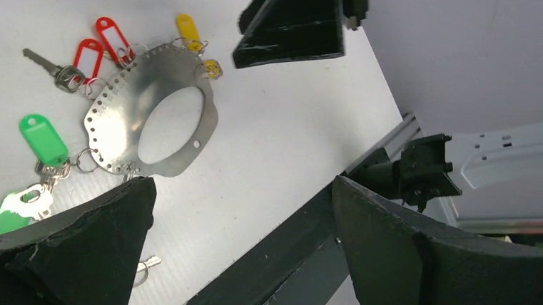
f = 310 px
If you scatter-plot the objects' pixel coordinates on matplotlib's default y-up axes without inverting them, which of the red-capped key at 115,41 or the green-tagged key at 37,130 is plotted higher?
Answer:
the green-tagged key
If a crop mistakenly cut the green-tagged key at 37,130 out of the photo, which half was kept, right or left?
Answer:
right
Rotate this image 180 degrees: would the green-tagged key at 37,130 then appear lower than the red-capped key at 115,41?
Answer:
no
